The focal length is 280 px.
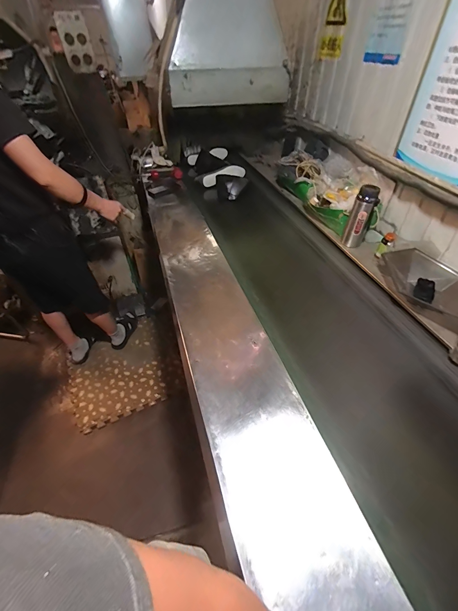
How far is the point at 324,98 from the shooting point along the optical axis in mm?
1389

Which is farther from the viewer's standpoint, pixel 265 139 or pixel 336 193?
pixel 265 139

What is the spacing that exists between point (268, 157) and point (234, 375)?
1755 millimetres

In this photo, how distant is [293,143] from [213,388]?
1.580 meters

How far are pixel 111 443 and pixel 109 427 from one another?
3.08 inches

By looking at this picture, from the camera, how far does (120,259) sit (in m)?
1.785

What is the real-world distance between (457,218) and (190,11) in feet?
4.570

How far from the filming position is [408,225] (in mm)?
1074

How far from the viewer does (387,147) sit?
1.083 metres

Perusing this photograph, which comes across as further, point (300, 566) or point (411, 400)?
point (411, 400)

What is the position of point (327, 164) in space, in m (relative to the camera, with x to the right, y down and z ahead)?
(0.483, -0.695, 1.364)

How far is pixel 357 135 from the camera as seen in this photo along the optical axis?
1220 millimetres

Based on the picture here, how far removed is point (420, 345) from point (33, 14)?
2.425m

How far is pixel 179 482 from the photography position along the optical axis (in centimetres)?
116.8

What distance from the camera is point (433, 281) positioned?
2.978ft

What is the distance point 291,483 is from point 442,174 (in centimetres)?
103.1

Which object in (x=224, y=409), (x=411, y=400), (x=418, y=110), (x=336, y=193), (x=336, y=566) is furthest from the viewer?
(x=336, y=193)

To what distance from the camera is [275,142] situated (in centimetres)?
186.2

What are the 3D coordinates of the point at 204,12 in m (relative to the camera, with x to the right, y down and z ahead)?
(-0.111, -1.339, 1.267)

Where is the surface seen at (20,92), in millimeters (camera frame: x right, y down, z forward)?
(-998, -1019, 1326)

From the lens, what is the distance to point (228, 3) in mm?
1303

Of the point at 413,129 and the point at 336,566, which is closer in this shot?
the point at 336,566

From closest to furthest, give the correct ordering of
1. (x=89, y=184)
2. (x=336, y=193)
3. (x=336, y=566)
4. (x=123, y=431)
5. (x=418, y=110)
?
(x=336, y=566)
(x=418, y=110)
(x=336, y=193)
(x=123, y=431)
(x=89, y=184)
